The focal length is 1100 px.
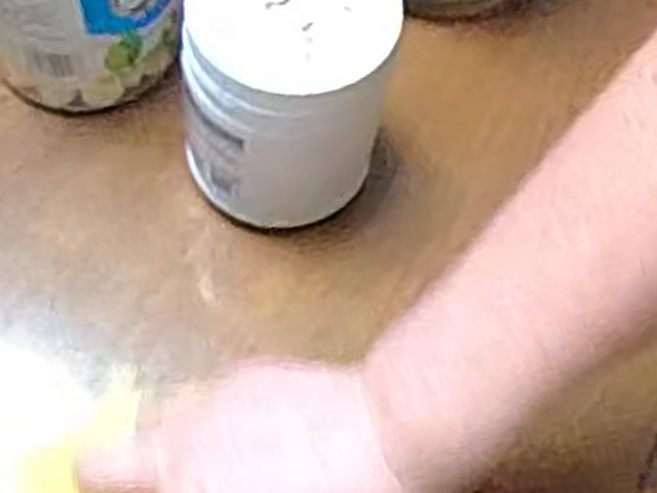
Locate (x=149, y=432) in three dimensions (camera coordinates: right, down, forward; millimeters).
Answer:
(-67, 68, 415)

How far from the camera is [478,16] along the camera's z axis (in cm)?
59.8

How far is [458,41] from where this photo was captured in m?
0.59

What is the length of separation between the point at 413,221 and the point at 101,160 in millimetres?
154

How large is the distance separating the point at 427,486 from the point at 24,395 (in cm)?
19.9

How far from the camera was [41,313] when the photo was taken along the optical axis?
496mm

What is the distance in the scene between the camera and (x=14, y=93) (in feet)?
1.77

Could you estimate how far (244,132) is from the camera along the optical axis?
0.45 m

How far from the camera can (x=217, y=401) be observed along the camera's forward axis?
1.343 ft

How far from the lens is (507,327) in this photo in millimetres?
338

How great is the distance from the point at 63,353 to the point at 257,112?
0.475 ft

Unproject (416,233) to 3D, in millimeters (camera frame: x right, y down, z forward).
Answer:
(41, -7, 527)

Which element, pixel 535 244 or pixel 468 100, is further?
pixel 468 100

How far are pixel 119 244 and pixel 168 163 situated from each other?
0.05 m

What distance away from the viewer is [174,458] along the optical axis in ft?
1.32

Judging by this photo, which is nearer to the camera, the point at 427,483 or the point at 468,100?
the point at 427,483

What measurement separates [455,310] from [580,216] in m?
0.05

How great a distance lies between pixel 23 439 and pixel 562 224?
0.26m

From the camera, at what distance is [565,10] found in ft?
2.01

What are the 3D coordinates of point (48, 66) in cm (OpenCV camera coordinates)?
(-13.2, -8.4, 50.6)
